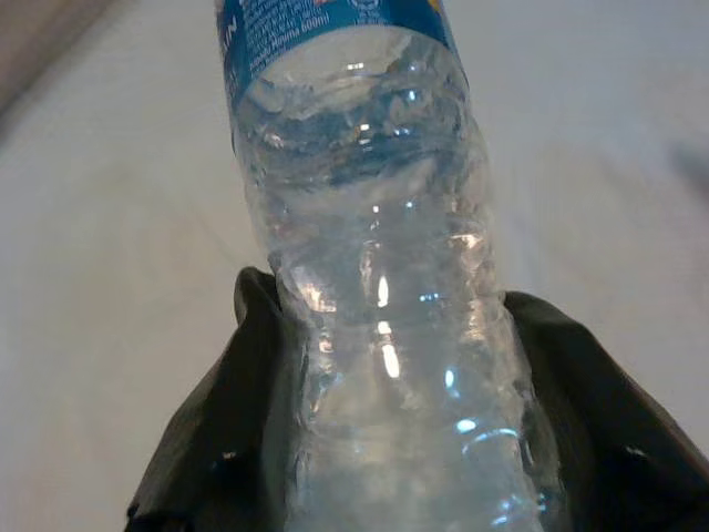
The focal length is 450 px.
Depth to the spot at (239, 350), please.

Approx. 7.4cm.

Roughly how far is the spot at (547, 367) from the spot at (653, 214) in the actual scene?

Approx. 21.0cm.

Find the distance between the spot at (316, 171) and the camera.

Approx. 8.6cm.

